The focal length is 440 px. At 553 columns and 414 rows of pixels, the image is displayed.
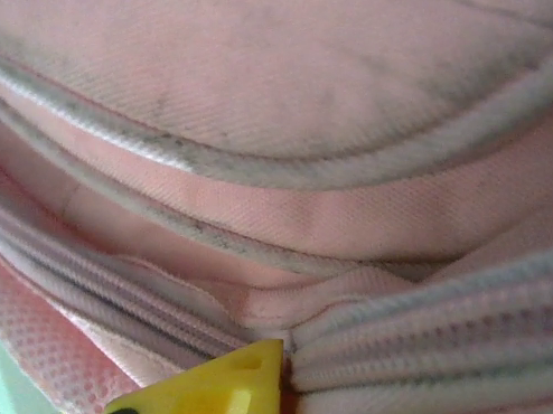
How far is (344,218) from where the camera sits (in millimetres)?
98

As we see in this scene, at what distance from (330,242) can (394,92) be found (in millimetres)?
36

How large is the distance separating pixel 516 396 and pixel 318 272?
50 mm

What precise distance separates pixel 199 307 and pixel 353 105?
68mm

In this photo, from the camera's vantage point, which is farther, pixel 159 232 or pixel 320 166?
pixel 159 232

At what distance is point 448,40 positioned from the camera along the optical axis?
0.080 metres

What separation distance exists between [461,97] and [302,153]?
3.3cm

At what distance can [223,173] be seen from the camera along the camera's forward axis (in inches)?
4.05

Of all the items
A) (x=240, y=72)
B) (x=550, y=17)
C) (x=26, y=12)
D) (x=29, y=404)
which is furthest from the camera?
(x=29, y=404)

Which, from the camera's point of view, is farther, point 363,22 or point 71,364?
point 71,364

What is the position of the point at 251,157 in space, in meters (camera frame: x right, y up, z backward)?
(-0.005, 0.011, -0.098)

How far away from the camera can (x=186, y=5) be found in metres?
0.104

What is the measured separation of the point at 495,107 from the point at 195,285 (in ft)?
0.281

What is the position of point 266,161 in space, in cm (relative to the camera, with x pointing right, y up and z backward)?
(-0.2, 1.0, -9.6)

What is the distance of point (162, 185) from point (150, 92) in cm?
2.4

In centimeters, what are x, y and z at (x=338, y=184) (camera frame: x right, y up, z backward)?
(1.3, 0.5, -9.3)

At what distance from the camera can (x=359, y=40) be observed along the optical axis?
88 millimetres

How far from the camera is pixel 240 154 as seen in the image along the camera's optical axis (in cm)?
9.9

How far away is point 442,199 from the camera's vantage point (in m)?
0.088

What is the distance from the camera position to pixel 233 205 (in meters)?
0.109

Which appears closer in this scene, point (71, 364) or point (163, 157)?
point (163, 157)

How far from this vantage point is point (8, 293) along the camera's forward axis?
0.152 meters

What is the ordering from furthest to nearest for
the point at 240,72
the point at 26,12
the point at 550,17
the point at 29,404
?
the point at 29,404 > the point at 26,12 > the point at 240,72 > the point at 550,17
